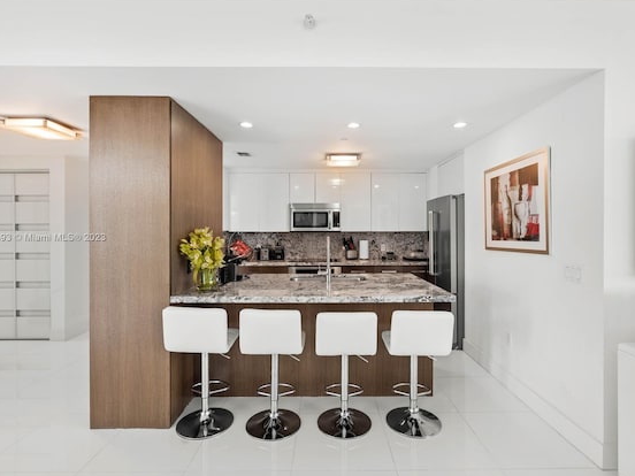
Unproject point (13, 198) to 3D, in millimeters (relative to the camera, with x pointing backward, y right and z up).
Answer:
(-4994, -4009, 524)

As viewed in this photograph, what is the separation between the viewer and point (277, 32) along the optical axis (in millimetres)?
2169

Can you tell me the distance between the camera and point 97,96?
266cm

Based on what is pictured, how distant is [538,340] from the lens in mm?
2796

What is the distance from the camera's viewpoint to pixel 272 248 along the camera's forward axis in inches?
238

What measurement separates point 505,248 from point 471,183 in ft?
3.35

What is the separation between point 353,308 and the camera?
3.17 metres

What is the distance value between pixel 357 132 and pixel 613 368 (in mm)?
2642

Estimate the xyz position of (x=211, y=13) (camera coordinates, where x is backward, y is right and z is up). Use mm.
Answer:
(-2171, -617, 1307)

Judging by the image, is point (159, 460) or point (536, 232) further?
point (536, 232)

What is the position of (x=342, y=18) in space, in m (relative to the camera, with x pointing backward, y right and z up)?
(-2.15, 0.14, 1.27)

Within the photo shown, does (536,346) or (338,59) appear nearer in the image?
(338,59)

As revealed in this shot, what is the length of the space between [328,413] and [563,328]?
179 centimetres

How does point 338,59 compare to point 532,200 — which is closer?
point 338,59

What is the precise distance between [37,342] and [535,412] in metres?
5.74

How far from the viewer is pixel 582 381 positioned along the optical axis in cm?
231

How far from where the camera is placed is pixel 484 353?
373 cm

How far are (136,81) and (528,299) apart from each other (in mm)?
3245

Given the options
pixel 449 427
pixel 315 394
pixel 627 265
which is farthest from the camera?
pixel 315 394

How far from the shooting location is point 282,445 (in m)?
2.46

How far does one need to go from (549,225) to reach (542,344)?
2.94 ft

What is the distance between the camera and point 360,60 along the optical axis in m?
2.16

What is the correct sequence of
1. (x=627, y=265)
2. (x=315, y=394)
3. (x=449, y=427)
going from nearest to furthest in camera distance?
(x=627, y=265), (x=449, y=427), (x=315, y=394)
